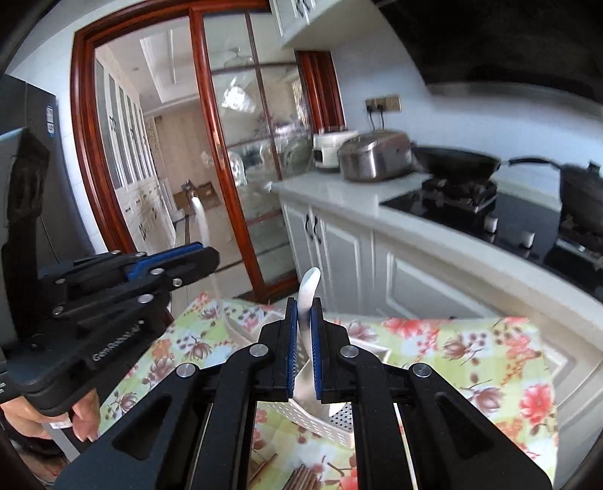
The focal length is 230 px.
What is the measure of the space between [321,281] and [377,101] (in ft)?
3.422

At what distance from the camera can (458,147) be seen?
772 mm

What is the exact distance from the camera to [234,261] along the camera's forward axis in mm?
2308

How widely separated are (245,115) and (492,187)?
131.3cm

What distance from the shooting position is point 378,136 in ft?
2.768

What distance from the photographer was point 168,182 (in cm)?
440.9

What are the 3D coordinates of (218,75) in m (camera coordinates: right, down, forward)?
(-0.504, -1.026, 1.023)

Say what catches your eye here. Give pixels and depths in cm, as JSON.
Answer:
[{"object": "floral-clothed bench", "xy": [490, 354], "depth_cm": 26.7}]

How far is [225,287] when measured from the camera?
191.8cm

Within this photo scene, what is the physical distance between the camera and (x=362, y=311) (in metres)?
0.928

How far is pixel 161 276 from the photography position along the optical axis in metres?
0.105

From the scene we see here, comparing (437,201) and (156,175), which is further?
(156,175)

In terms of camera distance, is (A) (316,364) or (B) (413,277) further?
(B) (413,277)

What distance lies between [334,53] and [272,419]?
175.1cm

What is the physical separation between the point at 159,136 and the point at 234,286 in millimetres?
4654

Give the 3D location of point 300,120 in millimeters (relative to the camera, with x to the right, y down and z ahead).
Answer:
(-17, -866, 1392)

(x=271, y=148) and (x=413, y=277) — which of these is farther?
(x=271, y=148)

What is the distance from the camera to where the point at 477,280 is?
381mm
